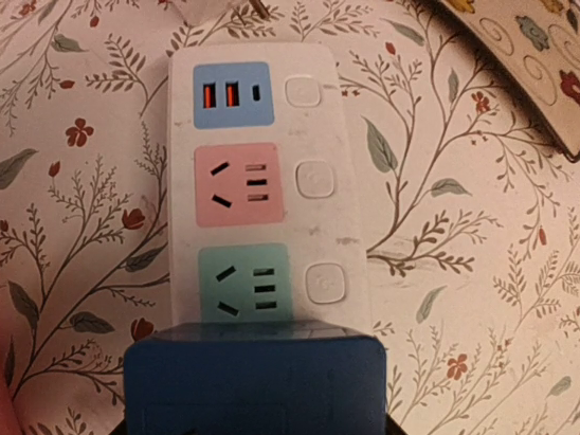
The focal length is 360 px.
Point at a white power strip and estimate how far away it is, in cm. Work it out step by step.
Position in the image: (344, 212)
Opposite edges: (168, 194), (357, 185)
Size in the image = √((357 - 168)² + (194 - 185)²) = 189 px
True size ≈ 7.6 cm
Depth = focal length · true size / size in the image = 360 · 7.6 / 189 = 14.5 cm
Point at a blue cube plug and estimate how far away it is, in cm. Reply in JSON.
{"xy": [254, 418], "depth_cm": 7.0}
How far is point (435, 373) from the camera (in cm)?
16.2
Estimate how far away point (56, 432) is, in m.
0.148
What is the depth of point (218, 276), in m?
0.134
